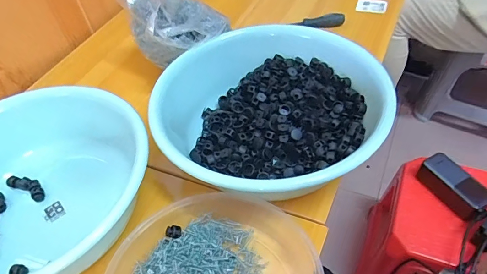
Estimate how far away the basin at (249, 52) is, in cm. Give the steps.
Edge pixels: (147, 112), (396, 112)
True span ≈ 34.0 cm
Apparent span = 396 - 147 = 249 px
Focal length ≈ 360 px
Depth = focal length × true span / apparent span = 360 × 34.0 / 249 = 49.2 cm
